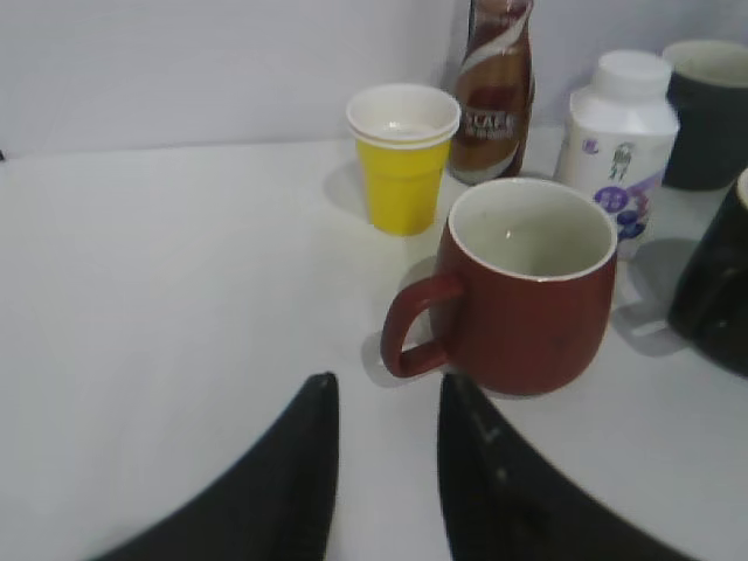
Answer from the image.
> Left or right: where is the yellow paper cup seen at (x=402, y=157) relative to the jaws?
right
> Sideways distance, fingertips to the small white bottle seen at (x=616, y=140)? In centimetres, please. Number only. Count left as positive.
-13
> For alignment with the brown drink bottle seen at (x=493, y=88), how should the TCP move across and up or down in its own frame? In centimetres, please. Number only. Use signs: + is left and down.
-8, -5
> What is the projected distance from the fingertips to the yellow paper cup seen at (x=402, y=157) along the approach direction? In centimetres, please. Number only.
24
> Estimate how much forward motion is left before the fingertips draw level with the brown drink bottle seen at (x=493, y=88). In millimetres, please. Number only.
307
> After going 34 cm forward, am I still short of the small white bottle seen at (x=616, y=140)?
No.
